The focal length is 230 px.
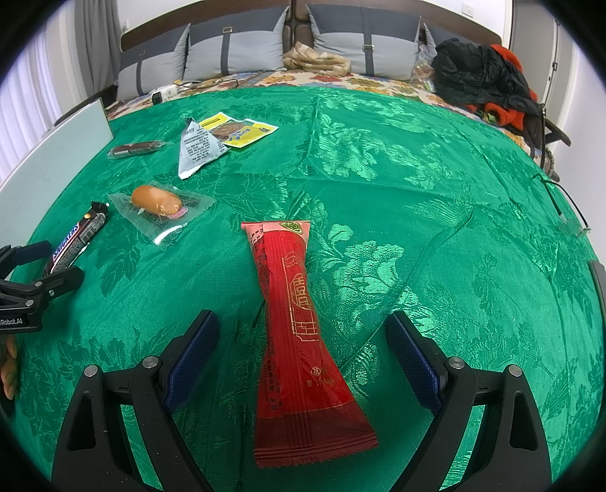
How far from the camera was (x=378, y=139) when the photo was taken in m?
0.236

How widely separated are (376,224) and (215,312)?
0.382ft

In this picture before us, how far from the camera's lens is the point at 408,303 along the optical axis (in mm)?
119

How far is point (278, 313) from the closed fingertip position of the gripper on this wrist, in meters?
0.039

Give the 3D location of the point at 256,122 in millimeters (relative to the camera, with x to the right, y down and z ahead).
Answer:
(-54, -161, 257)

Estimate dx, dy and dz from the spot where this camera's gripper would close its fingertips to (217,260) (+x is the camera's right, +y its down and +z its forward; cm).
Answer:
(-5.2, -3.1, 0.9)

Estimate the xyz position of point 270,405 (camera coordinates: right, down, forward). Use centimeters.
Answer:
(-1.0, 5.4, 6.9)

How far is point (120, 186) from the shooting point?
0.202 meters

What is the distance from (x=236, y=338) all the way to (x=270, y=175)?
0.135 m

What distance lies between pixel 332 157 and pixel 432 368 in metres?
0.193

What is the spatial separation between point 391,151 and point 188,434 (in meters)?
0.285

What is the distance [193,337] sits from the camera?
8.4cm

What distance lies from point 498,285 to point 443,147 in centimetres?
20.1

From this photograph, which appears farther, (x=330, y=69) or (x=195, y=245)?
(x=330, y=69)

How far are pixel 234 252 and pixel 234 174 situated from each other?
87 millimetres

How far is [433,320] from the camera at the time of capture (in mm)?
112

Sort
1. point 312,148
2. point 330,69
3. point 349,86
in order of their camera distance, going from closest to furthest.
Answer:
point 312,148 → point 349,86 → point 330,69

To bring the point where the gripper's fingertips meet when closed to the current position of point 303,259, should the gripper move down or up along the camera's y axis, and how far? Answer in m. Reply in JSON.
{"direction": "up", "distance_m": 0.033}

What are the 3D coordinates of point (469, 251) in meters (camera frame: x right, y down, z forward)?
(0.124, 0.000, 0.139)

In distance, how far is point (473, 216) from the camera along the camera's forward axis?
0.528 feet

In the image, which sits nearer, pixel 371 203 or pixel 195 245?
pixel 195 245

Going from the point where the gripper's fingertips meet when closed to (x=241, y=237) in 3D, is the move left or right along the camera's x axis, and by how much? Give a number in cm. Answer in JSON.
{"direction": "left", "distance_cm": 3.9}

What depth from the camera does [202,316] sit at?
0.329 ft

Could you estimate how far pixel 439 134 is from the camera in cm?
26.0

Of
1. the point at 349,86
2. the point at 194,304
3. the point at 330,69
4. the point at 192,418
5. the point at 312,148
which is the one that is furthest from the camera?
the point at 330,69

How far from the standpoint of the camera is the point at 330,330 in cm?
11.2

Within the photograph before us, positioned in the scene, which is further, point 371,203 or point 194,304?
point 371,203
